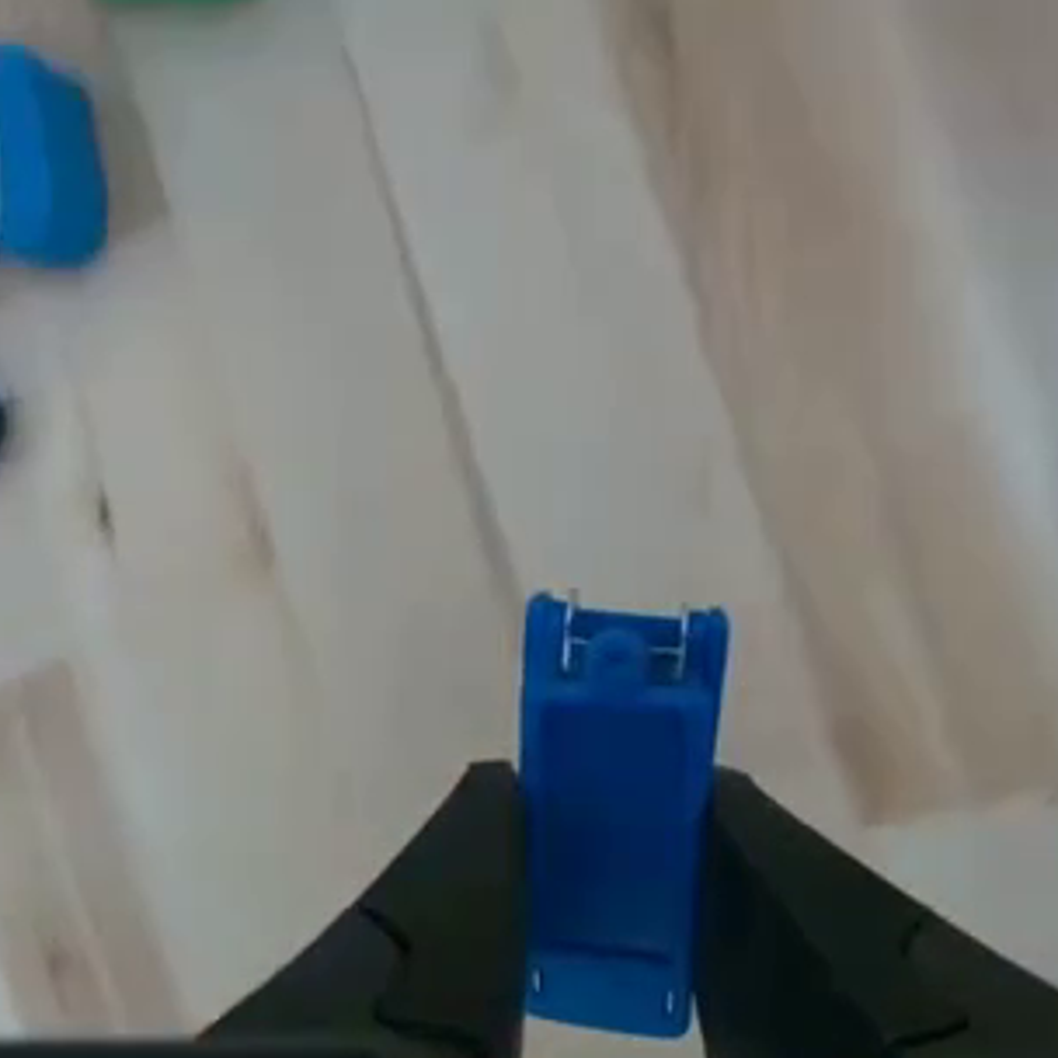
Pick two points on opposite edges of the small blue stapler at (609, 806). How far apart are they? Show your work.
Real span ≈ 3.7 cm
Opposite edges: (587, 1025), (629, 612)
Apparent span = sqrt((629 - 587)^2 + (1025 - 612)^2) = 415 px
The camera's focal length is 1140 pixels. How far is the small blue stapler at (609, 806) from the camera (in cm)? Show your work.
Depth = focal length * real span / apparent span = 1140 * 3.7 / 415 = 10.2 cm
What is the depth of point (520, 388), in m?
0.200
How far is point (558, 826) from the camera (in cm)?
9.9
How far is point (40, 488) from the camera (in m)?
0.231
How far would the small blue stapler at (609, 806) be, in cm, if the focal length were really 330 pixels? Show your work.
Depth = focal length * real span / apparent span = 330 * 3.7 / 415 = 2.9 cm
